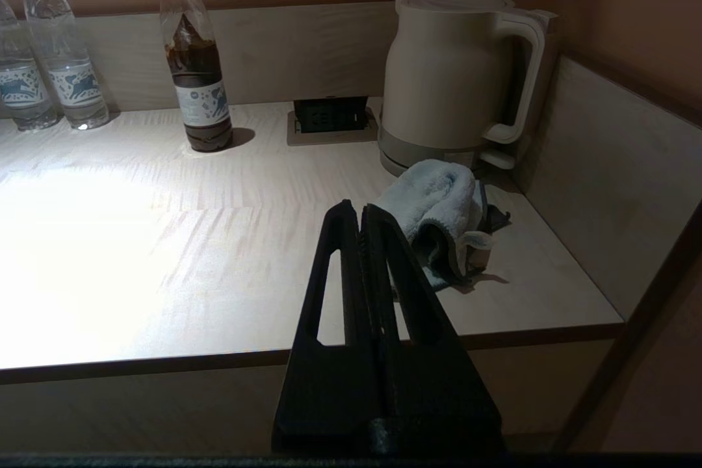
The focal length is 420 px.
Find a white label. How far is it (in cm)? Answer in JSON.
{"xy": [205, 108], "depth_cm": 54.9}
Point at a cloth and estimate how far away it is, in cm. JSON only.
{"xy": [433, 199], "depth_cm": 38.0}
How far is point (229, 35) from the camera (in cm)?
65.4
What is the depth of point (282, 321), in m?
0.344
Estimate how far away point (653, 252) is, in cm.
29.8
